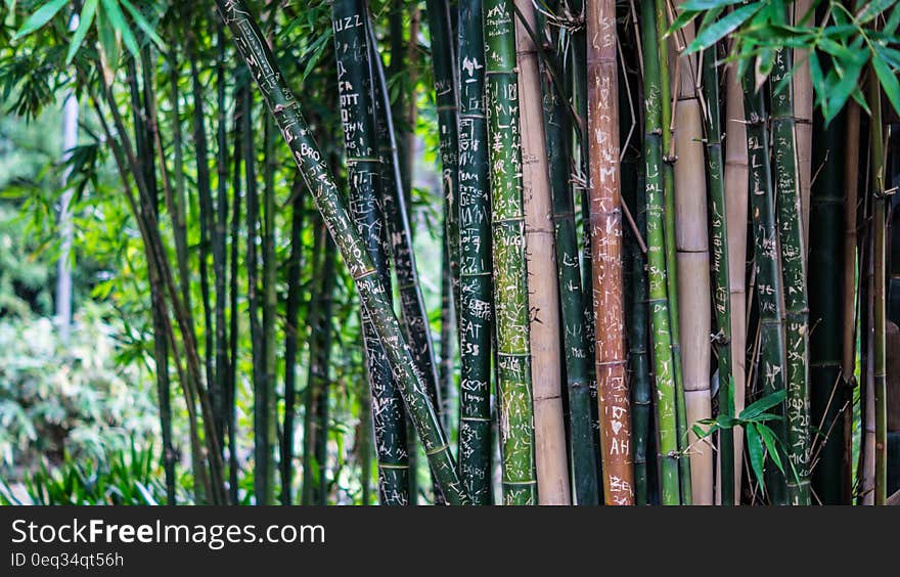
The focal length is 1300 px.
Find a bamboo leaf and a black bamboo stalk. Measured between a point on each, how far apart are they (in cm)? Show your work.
Bamboo leaf: at (756, 452), depth: about 289.5 cm
Black bamboo stalk: at (721, 271), depth: about 305.1 cm
Offset in the image plane: about 40.7 cm
Depth offset = 305.1 - 289.5 = 15.6 cm
Straight-line distance = sqrt(offset in the image plane^2 + depth offset^2) = sqrt(40.7^2 + 15.6^2) = 43.6 cm
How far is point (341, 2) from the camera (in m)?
3.227
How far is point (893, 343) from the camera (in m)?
3.126
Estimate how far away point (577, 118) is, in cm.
305.1
